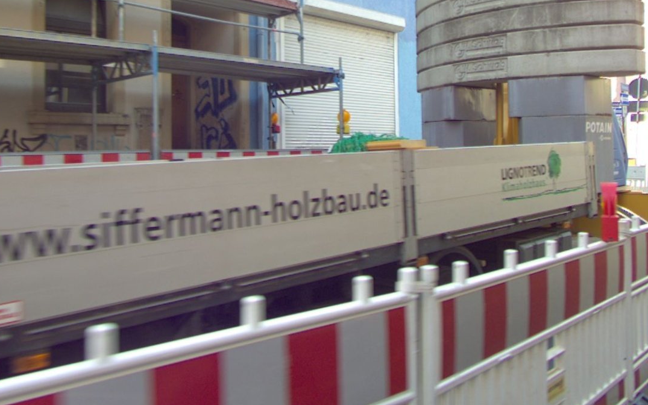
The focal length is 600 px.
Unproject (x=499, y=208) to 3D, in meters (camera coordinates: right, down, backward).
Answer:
(1.21, 0.02, -4.43)

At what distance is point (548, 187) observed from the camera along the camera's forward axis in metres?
4.98

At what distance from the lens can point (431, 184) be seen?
12.4 feet

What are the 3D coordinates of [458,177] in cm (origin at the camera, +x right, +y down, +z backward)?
(85, -17, -401)

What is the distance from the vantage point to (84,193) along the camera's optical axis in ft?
15.3

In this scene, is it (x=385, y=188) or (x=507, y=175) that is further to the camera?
(x=507, y=175)

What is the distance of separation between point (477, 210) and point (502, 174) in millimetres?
395

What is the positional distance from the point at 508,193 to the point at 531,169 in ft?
1.44

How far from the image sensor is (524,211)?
15.2ft

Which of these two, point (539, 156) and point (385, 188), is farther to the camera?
point (539, 156)

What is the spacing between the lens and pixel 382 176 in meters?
3.44

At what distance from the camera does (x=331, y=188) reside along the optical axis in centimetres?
313

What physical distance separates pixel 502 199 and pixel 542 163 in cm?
66

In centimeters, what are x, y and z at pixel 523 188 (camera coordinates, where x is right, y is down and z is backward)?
(145, -12, -467)

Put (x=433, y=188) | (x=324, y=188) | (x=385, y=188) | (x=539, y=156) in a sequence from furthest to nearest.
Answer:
(x=539, y=156) > (x=433, y=188) > (x=385, y=188) > (x=324, y=188)

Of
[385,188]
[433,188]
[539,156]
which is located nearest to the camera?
[385,188]

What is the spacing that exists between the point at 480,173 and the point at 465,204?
0.83 feet

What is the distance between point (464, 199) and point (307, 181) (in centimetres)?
141

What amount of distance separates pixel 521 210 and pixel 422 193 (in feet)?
3.93

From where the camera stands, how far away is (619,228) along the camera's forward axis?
7783 mm

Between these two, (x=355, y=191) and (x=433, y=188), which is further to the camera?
(x=433, y=188)

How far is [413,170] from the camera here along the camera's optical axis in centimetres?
364

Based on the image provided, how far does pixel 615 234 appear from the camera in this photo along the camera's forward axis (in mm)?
7869
